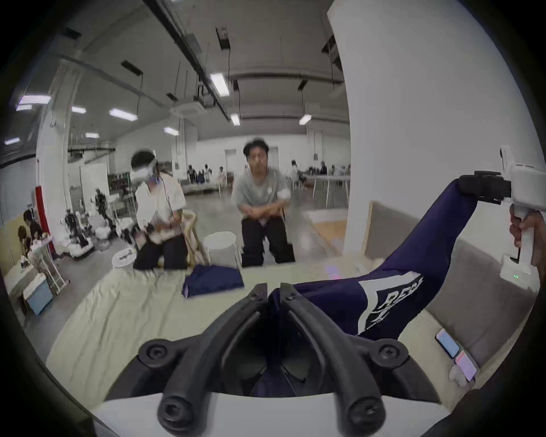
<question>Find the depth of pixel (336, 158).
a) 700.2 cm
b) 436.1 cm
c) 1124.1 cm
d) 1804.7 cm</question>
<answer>a) 700.2 cm</answer>
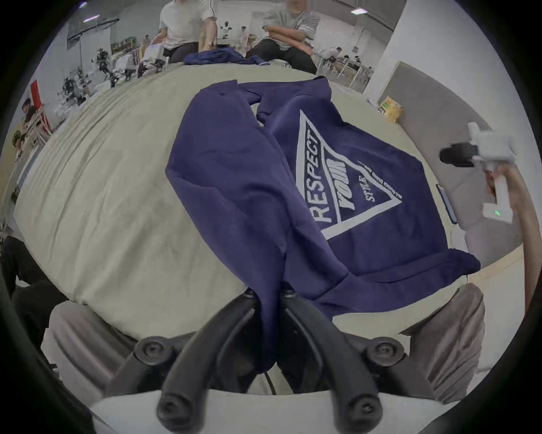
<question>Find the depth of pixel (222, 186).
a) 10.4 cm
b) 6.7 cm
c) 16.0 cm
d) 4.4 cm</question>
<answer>c) 16.0 cm</answer>
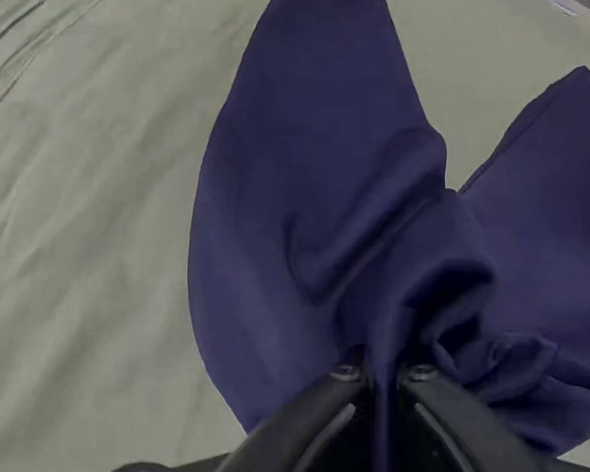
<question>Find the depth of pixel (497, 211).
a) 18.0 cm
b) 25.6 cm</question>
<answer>a) 18.0 cm</answer>
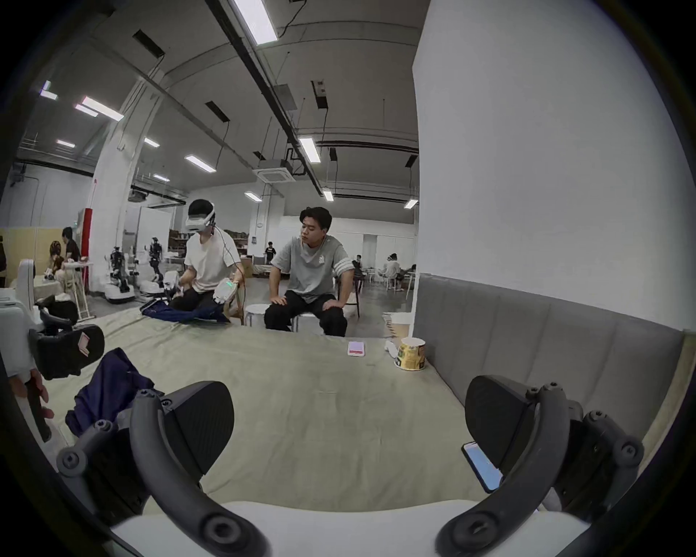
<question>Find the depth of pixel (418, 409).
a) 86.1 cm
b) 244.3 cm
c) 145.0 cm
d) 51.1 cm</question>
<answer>d) 51.1 cm</answer>
